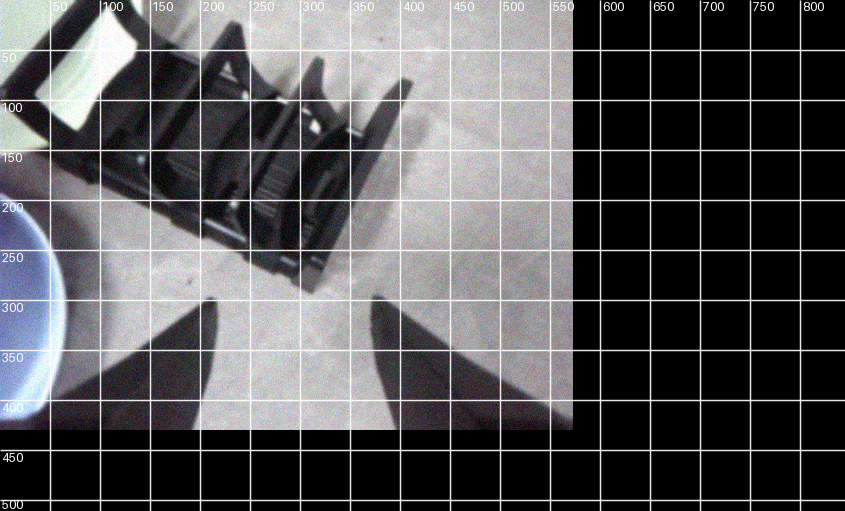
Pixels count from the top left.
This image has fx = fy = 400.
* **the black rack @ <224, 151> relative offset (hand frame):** 45 mm left, 16 mm up, 149 mm forward
